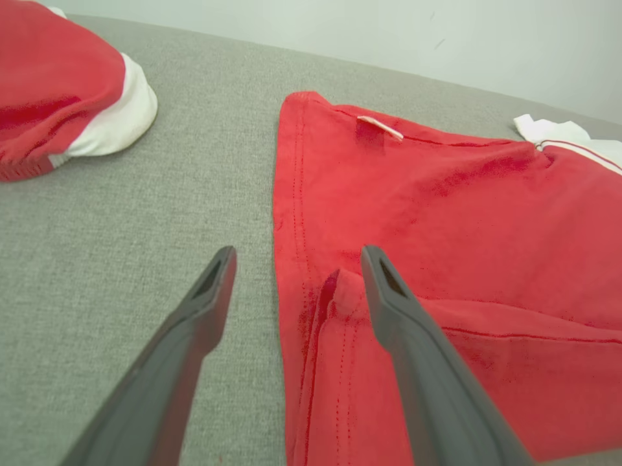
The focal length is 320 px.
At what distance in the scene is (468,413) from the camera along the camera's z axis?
0.059 metres

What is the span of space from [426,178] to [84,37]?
0.243 m

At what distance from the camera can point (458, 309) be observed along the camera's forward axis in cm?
15.8

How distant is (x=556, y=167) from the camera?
0.261m

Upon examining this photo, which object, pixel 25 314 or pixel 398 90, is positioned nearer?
pixel 25 314

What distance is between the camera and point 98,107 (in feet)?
0.546

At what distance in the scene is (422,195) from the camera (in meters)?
0.208

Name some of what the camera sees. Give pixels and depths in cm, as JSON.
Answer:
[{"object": "hem stitching", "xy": [295, 193], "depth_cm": 18.8}]

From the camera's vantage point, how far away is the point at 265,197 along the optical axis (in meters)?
0.187

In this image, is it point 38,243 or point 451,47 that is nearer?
point 38,243

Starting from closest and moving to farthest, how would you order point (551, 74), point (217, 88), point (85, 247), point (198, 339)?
point (198, 339) → point (85, 247) → point (217, 88) → point (551, 74)

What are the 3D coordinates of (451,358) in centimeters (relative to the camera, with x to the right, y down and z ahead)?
(2.9, 2.6, 6.8)

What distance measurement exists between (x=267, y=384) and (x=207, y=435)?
0.030 m

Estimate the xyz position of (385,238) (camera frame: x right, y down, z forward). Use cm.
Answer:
(4.3, 0.3, 18.6)

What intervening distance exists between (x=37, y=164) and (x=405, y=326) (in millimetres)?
191

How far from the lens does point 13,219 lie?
5.73 inches

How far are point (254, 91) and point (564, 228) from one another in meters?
0.250

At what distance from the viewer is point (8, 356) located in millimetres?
116
